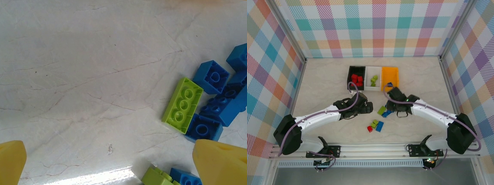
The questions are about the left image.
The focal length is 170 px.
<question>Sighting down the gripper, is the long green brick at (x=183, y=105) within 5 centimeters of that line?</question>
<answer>no</answer>
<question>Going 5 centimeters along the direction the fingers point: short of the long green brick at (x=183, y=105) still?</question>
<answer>yes</answer>
